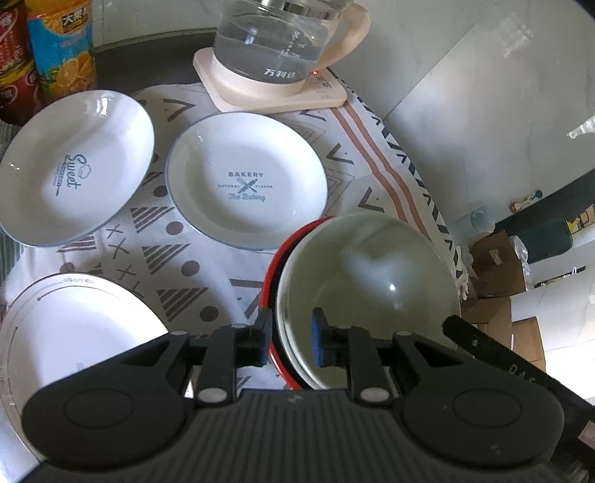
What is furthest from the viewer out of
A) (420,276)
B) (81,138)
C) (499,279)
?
(499,279)

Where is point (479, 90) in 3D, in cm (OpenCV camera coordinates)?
(61.0, -52.1, 64.6)

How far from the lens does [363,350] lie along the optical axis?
0.084m

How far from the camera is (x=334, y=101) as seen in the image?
1.279 feet

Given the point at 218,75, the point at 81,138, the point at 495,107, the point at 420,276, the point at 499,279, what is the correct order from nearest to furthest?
the point at 420,276, the point at 81,138, the point at 218,75, the point at 495,107, the point at 499,279

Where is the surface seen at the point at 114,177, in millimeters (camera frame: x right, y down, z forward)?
(-196, -78, 250)

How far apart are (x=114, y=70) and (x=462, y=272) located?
646 millimetres

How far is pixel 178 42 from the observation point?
0.310 metres

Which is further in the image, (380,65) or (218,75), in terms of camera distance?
(380,65)

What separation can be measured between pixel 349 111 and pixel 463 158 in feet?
2.113

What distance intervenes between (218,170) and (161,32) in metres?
0.271

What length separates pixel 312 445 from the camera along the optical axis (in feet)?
0.143

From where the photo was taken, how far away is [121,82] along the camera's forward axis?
0.280m

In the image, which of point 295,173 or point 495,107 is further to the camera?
point 495,107

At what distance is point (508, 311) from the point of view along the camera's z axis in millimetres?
796

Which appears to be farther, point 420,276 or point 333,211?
point 333,211

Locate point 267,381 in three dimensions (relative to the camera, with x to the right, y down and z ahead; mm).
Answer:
(-26, 128, 245)

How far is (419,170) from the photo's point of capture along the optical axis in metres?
0.991

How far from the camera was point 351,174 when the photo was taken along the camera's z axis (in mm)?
373

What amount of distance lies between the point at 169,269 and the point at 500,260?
1363 mm

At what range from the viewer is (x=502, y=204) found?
2.457ft

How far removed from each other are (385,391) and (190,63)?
45.7 centimetres

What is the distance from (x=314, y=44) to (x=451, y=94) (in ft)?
2.501
